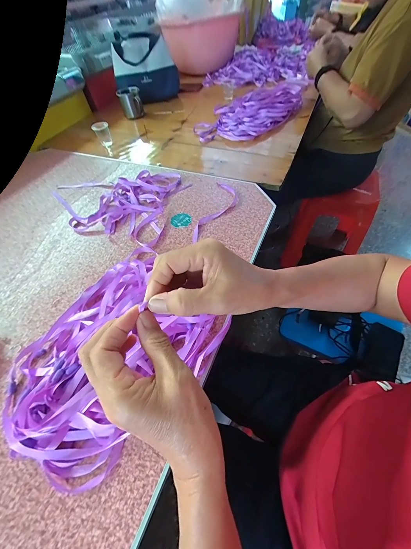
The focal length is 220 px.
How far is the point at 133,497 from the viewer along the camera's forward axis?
0.238 m

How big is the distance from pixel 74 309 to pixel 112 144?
615 mm

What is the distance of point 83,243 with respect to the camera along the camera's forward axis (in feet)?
1.537

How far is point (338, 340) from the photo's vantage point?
631mm

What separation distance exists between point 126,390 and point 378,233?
5.076 ft

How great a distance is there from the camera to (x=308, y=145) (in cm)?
80.5

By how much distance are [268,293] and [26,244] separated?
1.727ft

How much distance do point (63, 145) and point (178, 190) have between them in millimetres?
514

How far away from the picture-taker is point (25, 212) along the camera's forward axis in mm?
545

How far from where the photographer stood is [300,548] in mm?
285

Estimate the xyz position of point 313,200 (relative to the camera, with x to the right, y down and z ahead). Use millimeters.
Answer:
(457, -310, 917)

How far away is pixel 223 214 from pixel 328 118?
57.5cm

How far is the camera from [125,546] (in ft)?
0.723

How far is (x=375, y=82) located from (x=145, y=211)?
2.144ft

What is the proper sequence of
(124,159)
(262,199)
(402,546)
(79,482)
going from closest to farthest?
1. (402,546)
2. (79,482)
3. (262,199)
4. (124,159)

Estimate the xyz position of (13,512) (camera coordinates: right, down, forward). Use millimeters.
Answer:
(-206, 255, 241)

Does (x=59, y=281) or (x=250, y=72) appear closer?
(x=59, y=281)

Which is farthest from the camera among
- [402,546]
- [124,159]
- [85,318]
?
[124,159]

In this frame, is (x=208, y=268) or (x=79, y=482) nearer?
(x=208, y=268)

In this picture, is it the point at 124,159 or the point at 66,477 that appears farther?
the point at 124,159

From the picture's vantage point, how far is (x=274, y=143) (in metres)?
0.620

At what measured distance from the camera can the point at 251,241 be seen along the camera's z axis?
0.427 meters

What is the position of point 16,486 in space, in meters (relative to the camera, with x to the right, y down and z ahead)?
(-0.214, 0.239, 0.253)
